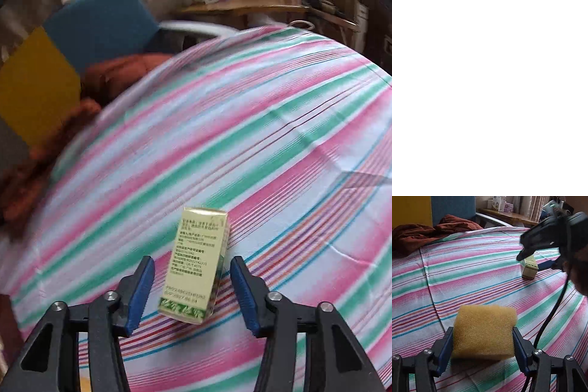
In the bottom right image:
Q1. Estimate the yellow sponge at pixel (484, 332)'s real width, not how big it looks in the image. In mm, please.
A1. Just about 59mm.

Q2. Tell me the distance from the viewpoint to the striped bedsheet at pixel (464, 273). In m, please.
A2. The depth is 0.217m.

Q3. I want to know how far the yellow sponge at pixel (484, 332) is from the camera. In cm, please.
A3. It's 10.7cm away.

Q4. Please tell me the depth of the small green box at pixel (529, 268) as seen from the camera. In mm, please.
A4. Close to 219mm.

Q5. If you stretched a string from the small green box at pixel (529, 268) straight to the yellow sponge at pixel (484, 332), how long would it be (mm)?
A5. My estimate is 176mm.

